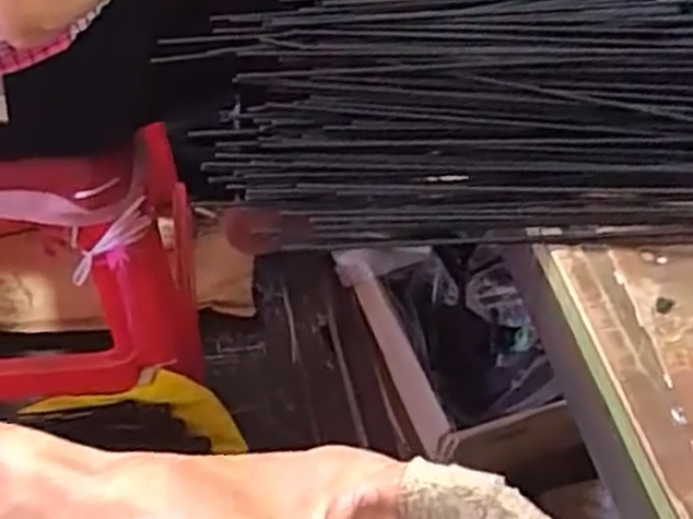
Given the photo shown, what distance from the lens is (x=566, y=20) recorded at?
0.565 meters

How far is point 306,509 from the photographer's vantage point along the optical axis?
0.253m

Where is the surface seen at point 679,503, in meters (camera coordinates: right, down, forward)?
(0.134, 0.098, 0.355)

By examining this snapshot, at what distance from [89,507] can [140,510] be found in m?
0.017

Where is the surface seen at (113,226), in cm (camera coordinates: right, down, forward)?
(-24.3, -3.4, 85.9)

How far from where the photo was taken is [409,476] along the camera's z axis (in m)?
0.260

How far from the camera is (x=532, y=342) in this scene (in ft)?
3.319

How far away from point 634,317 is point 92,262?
0.653 metres

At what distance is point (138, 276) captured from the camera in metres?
1.141

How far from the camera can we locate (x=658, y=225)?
439mm

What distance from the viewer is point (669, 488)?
0.358m

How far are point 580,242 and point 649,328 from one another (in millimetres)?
53

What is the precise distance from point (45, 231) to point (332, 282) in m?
0.451

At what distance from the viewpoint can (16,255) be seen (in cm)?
123.6

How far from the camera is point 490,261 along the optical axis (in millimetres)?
1069

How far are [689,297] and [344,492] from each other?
23.6 cm

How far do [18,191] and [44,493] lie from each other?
591mm

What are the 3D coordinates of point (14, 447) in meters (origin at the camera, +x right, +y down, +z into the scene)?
(-0.108, 0.061, 0.274)
